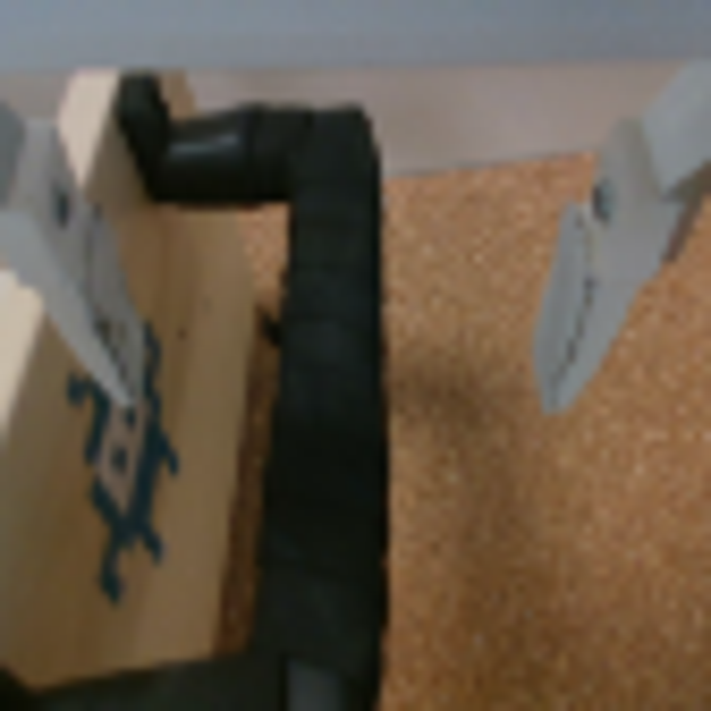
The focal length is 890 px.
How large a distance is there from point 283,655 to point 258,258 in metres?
0.326

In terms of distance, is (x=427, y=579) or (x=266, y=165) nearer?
(x=266, y=165)

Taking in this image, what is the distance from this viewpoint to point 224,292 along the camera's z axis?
38.8 cm

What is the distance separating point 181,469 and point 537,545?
0.143 m

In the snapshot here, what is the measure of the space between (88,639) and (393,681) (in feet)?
0.436

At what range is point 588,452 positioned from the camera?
37.8cm

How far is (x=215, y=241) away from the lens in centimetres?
37.8

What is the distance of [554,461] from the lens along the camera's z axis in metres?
0.378

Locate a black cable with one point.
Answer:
[325, 402]

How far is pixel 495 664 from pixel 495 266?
204 mm

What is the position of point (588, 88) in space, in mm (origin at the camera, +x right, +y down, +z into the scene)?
(131, -157, 524)

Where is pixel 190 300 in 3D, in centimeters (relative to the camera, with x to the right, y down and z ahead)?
(-6.6, -2.1, 33.7)

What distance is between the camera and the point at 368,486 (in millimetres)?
201

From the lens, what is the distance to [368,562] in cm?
19.1

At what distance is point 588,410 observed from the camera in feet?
1.283

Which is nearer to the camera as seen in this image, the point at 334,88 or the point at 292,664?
the point at 292,664

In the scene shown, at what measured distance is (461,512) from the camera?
0.369 m

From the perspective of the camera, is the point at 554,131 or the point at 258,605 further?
the point at 554,131
